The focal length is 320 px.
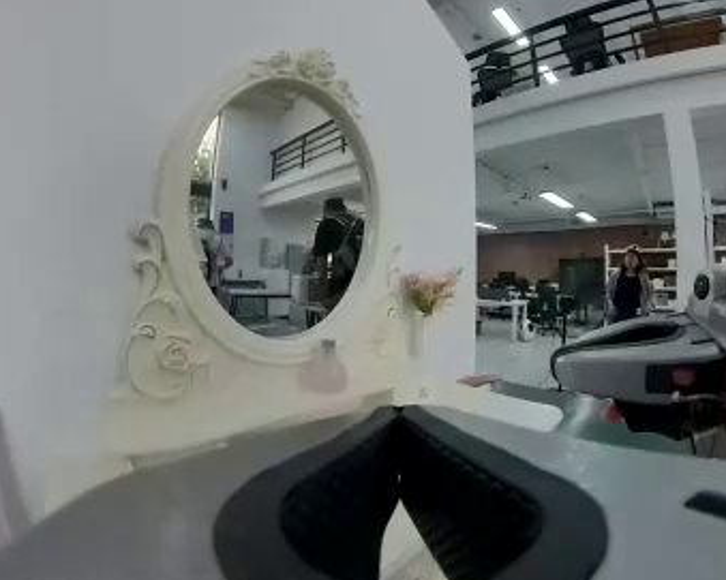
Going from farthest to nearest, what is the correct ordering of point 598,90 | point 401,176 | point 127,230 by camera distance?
1. point 598,90
2. point 401,176
3. point 127,230

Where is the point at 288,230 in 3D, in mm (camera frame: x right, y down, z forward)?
(-171, -134, 719)

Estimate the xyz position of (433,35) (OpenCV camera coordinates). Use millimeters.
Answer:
(266, -1004, 1027)

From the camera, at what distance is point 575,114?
2348mm

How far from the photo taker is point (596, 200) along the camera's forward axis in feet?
16.091

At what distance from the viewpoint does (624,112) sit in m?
1.980

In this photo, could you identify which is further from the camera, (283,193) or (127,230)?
(283,193)

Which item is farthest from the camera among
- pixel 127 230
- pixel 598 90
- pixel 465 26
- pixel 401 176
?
pixel 465 26

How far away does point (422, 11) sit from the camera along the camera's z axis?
982 mm

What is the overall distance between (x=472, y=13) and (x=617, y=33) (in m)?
2.917

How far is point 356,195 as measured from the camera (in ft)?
2.771

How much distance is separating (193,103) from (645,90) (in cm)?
319.0

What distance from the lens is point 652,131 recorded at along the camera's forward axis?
2.179 metres

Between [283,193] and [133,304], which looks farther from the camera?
[283,193]

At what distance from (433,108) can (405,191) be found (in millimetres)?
394

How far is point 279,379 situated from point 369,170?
0.567m

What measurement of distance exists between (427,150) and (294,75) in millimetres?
519

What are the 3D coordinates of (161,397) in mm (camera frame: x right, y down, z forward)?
(-359, 197, 533)

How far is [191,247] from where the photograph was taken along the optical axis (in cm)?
54.6

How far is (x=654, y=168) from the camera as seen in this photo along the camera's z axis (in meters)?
3.112

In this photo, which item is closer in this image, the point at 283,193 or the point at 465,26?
the point at 283,193

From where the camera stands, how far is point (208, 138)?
553mm

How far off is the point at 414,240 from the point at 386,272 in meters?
0.156
